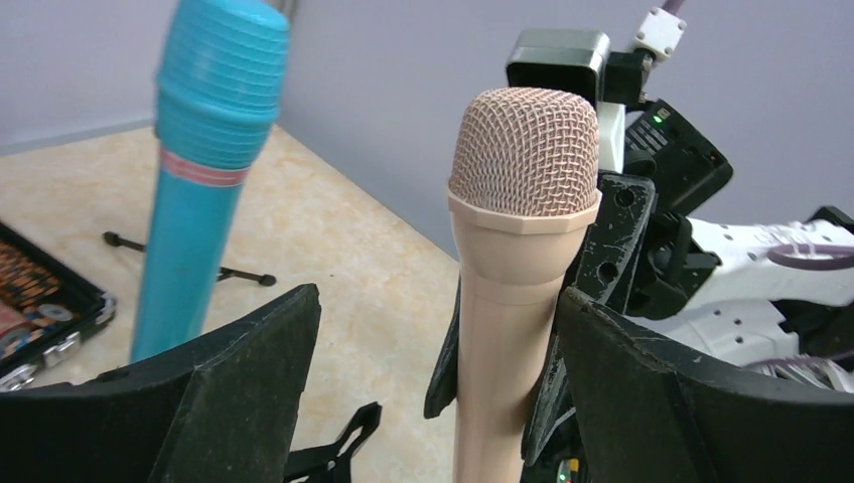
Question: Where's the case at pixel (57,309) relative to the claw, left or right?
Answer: left

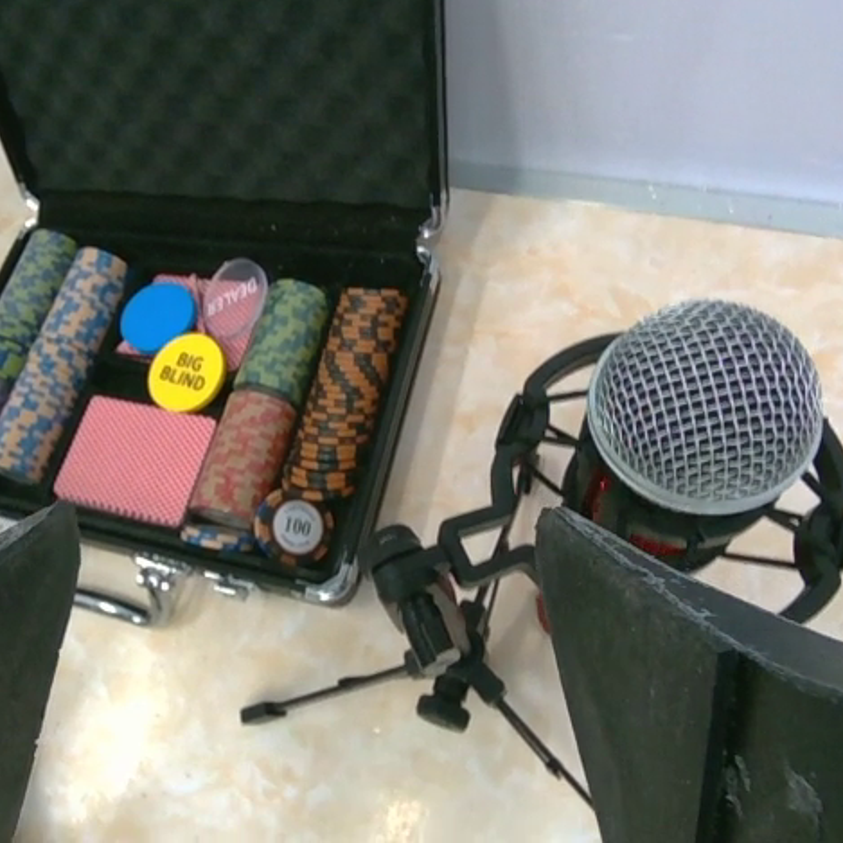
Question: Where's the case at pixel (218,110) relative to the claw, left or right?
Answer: left

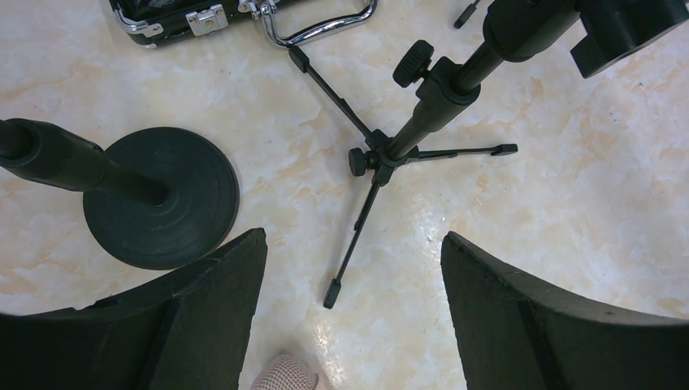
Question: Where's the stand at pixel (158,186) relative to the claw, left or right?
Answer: left

